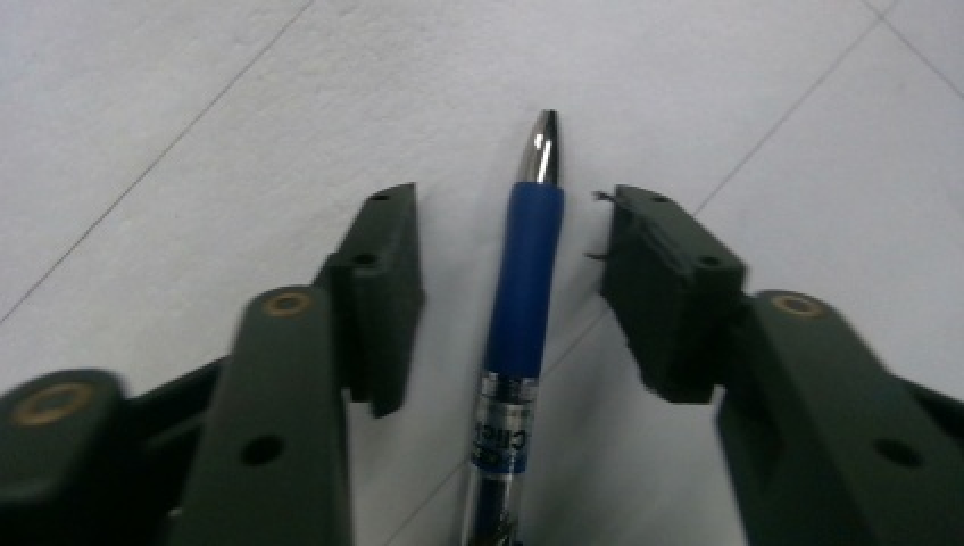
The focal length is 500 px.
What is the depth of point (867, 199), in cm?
10.8
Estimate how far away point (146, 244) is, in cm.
10.5
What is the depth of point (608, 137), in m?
0.107
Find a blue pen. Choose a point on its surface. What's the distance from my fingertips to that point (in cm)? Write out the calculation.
Where the fingertips would meet: pixel (504, 251), depth ≈ 10.8 cm
Blue pen: pixel (519, 312), depth ≈ 9.8 cm
Ahead = object depth - fingertip depth = 9.8 - 10.8 = -1.0 cm
Right of the fingertips ≈ 0.3 cm
Down from the fingertips ≈ 1.2 cm
Straight-line distance = sqrt(ahead^2 + right^2 + down^2) = sqrt((-1.0)^2 + 0.3^2 + 1.2^2) = 1.6 cm
